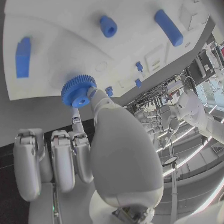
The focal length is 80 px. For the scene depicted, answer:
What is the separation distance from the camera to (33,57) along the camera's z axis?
0.05 meters

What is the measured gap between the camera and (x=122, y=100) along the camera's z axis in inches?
20.22

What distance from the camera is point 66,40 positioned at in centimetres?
6.7

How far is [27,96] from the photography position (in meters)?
0.09

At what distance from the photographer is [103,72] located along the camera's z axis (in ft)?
0.53

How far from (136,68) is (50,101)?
0.22 m

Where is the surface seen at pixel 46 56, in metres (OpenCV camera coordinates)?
(-0.072, -0.054, 0.066)

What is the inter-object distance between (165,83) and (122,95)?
51.2 centimetres

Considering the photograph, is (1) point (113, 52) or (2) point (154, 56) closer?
(1) point (113, 52)

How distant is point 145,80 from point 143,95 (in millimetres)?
352

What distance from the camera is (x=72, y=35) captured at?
0.07m

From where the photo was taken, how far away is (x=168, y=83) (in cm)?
62.2

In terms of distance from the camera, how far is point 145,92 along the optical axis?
0.65 meters

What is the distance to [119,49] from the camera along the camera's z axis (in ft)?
0.35

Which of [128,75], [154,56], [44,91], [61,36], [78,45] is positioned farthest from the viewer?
[128,75]

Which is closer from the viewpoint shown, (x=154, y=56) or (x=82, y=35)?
(x=82, y=35)

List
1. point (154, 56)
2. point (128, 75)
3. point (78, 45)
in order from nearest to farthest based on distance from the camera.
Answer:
point (78, 45) < point (154, 56) < point (128, 75)

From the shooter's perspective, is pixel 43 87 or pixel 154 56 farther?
pixel 154 56

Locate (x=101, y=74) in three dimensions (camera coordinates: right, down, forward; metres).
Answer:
(-0.020, -0.063, 0.165)

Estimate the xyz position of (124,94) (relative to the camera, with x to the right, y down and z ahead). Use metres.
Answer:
(0.062, -0.070, 0.393)

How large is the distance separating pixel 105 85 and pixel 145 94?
54.0 centimetres

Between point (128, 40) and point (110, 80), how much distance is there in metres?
0.11
